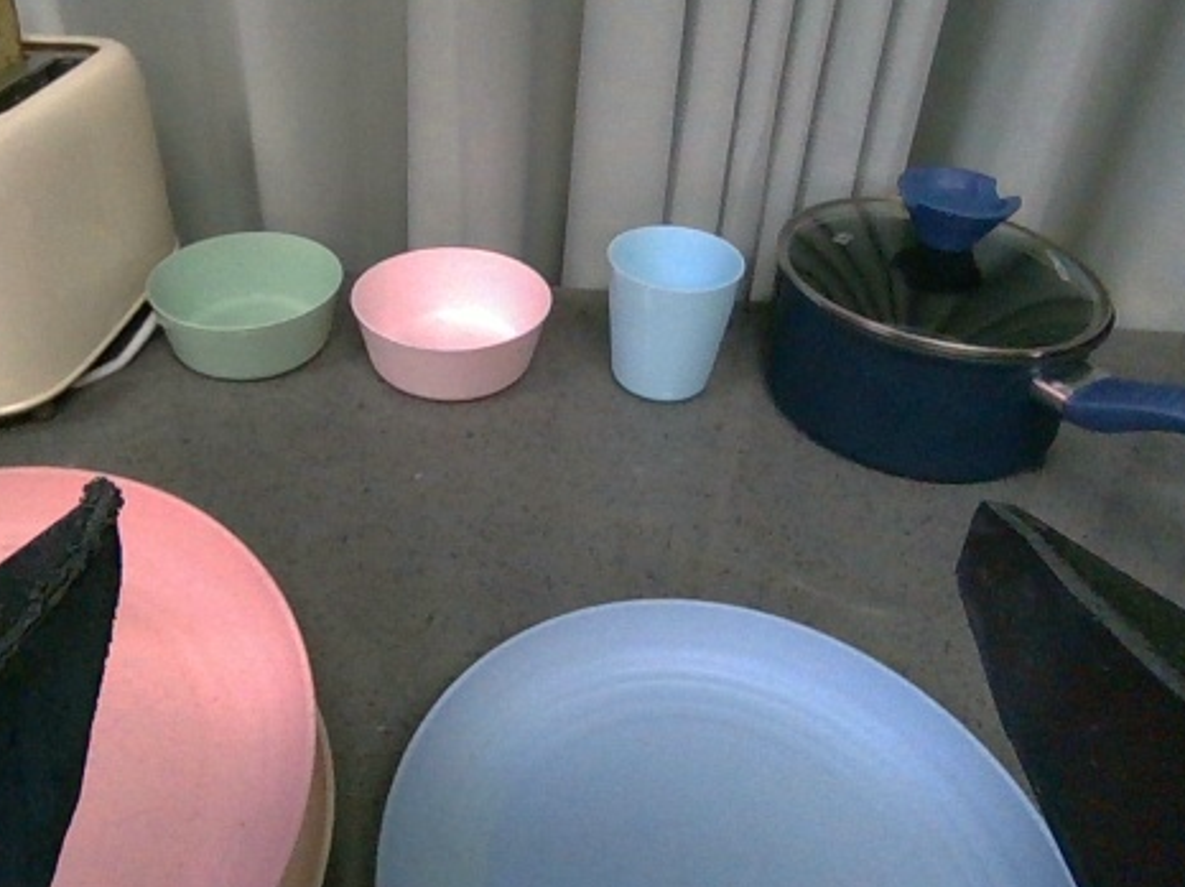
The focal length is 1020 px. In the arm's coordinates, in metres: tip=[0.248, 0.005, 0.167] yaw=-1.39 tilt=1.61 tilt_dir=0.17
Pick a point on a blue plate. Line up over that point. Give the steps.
Blue plate: pixel (730, 776)
Going straight down, the gripper lands: below the picture
Offset right in the picture ≈ 0.088 m
Offset up in the picture ≈ 0.171 m
Picture right, in the arm's axes = (cos(yaw), sin(yaw)) = (cos(-1.39), sin(-1.39)) = (0.180, -0.984)
Picture up, in the arm's axes = (-sin(yaw), cos(yaw)) = (0.984, 0.180)
Move = offset right * picture right + offset up * picture up = 0.088 * (0.180, -0.984) + 0.171 * (0.984, 0.180) = (0.184, -0.056) m
New position = tip + move = (0.248, 0.005) + (0.184, -0.056) = (0.432, -0.051) m
Distance to move = sqrt(0.184^2 + (-0.056)^2) = 0.192 m
Lined up already (within 0.02 m)? 0.192 >= 0.02, so no
